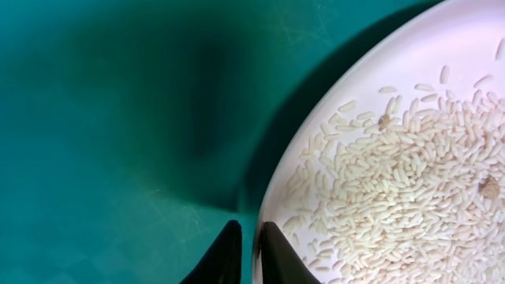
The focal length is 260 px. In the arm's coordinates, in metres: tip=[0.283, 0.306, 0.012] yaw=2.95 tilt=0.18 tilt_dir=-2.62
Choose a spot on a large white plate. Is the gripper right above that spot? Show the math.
Large white plate: at (451, 38)
Going straight down, the gripper lands at: (245, 213)
Error right in the image ≈ 0.071 m
Error up in the image ≈ 0.070 m
Image right, in the arm's axes = (cos(yaw), sin(yaw)) = (cos(2.95), sin(2.95)) = (-0.982, 0.190)
Image up, in the arm's axes = (-sin(yaw), cos(yaw)) = (-0.190, -0.982)
Move = error right × image right + error up × image up = 0.071 × (-0.982, 0.190) + 0.070 × (-0.190, -0.982) = (-0.083, -0.055) m
Target = tip + move = (0.283, 0.306) + (-0.083, -0.055) = (0.200, 0.251) m
Distance to move = √((-0.083)² + (-0.055)²) = 0.100 m
Lined up (within 0.02 m)? 0.100 ≥ 0.02, so no
